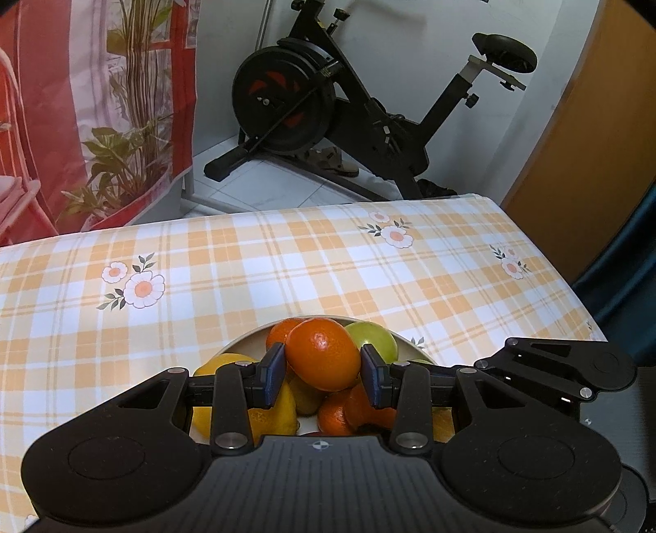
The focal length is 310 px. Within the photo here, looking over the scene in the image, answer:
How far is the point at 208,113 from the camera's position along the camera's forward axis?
1138 mm

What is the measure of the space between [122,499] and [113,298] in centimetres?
22.9

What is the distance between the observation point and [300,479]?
0.05m

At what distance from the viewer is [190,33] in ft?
1.71

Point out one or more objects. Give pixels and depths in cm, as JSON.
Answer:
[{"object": "orange", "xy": [322, 354], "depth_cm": 13.7}, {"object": "bowl", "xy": [404, 342], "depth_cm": 21.8}]

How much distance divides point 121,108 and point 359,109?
0.78 meters

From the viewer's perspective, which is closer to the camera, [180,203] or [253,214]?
[253,214]

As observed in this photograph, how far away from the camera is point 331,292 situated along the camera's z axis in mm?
271

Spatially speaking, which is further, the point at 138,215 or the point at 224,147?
the point at 224,147

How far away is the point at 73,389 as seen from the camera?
0.16 m

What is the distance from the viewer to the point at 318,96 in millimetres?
971

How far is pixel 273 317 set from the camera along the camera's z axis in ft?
0.80

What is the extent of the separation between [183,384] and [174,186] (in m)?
0.89

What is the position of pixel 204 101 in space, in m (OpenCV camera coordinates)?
(-0.491, -0.744, 1.073)

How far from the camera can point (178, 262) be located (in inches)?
10.16

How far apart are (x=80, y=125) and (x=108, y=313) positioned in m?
0.46

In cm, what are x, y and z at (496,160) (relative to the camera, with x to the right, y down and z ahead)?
(73.8, -49.7, 106.9)

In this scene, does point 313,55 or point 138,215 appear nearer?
point 138,215
